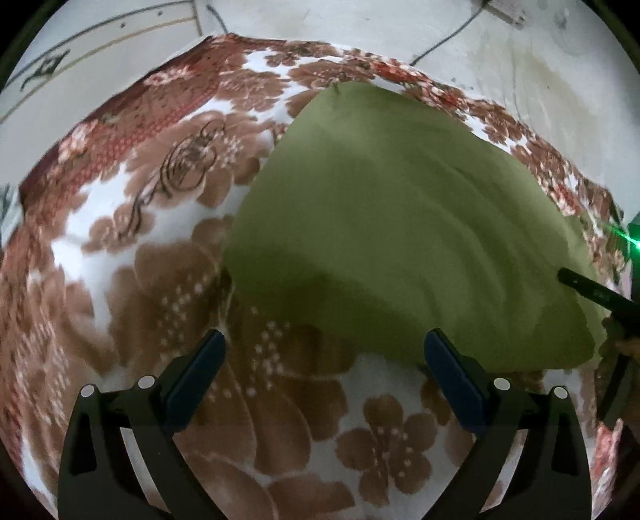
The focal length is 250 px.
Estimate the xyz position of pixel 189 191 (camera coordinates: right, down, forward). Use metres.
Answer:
(-0.142, -0.077, 0.224)

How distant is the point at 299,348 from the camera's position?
162 mm

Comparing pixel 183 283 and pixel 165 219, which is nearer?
pixel 183 283

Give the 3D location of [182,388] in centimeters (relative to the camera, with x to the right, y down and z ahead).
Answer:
(-4.9, 4.3, 6.7)

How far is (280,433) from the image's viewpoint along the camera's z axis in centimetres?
12.8

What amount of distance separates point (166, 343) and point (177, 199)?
149mm

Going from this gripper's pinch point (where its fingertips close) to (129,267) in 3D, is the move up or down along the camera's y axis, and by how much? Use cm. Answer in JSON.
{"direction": "up", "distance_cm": 3.2}

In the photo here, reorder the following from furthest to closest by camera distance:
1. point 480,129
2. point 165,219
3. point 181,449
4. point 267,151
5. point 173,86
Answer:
1. point 480,129
2. point 173,86
3. point 267,151
4. point 165,219
5. point 181,449

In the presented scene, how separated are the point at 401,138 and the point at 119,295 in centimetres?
32.2

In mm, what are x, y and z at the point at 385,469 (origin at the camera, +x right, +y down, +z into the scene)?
(43, 143, 123)

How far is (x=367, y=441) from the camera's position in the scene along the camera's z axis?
5.26 inches

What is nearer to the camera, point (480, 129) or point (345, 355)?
point (345, 355)

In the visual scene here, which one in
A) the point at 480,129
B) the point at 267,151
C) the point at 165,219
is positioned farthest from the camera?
the point at 480,129

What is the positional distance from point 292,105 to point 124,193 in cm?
28.7

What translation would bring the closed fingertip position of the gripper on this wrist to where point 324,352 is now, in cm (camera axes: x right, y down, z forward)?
(0.1, 2.6, 3.3)

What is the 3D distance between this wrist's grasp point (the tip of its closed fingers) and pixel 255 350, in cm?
5.9

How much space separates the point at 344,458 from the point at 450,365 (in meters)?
0.104

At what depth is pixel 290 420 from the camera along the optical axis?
135mm

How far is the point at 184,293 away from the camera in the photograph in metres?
0.165

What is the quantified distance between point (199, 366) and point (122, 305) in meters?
0.131

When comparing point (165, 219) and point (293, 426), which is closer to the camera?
point (293, 426)

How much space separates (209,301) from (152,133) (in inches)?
11.97

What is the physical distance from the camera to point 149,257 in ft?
0.567

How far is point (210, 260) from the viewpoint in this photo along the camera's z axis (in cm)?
18.6

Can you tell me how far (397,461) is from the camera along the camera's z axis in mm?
127

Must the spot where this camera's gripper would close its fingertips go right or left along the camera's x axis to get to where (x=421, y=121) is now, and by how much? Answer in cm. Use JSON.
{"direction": "right", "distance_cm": 13.2}

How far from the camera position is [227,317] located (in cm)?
16.6
